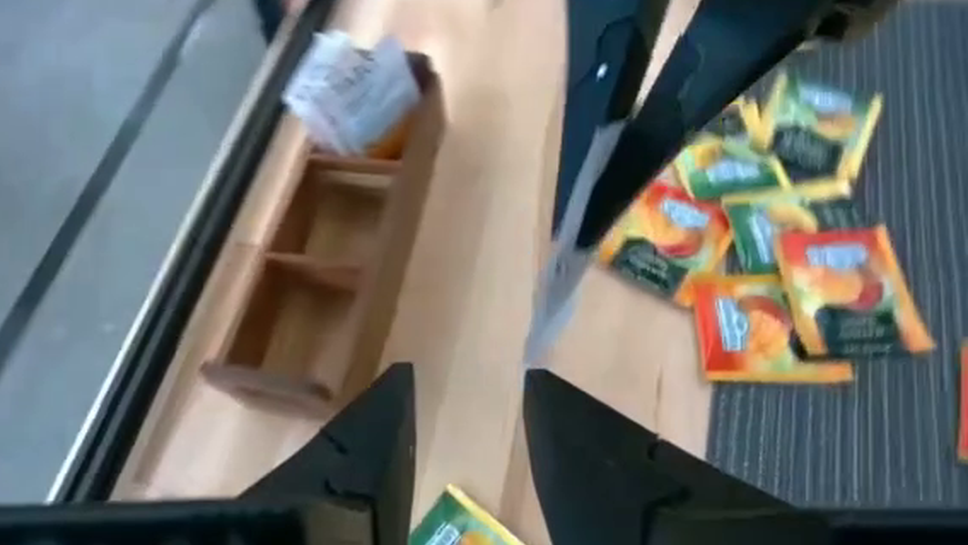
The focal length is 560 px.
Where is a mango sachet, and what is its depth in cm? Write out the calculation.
Position in the image: (852, 304)
Edges: (789, 297), (906, 288)
Apparent size = sqrt((906 - 789)^2 + (297 - 288)^2) = 117 px
Actual size ≈ 6.4 cm
Distance from the camera = focal length * actual size / apparent size = 560 * 6.4 / 117 = 30.6 cm
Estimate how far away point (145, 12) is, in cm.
205.8
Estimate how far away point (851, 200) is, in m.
0.337
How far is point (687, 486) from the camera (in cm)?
6.3
